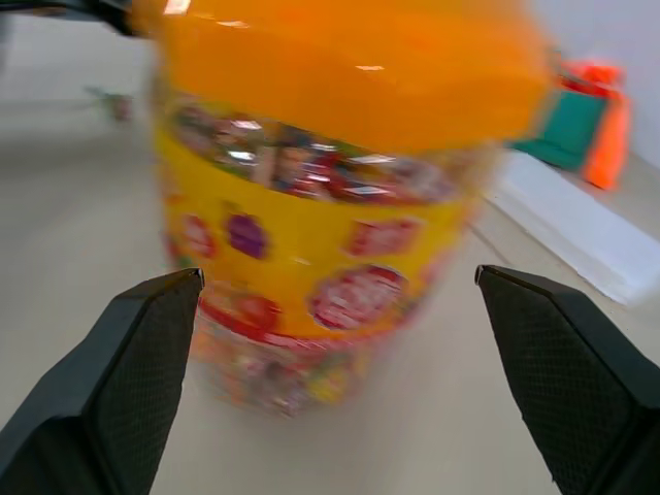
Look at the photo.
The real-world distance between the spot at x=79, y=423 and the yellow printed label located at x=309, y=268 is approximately 66 mm.
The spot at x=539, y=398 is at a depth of 76 mm.
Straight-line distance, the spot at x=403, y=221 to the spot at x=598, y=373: 55 mm.
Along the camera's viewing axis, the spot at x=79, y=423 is 54 mm out.
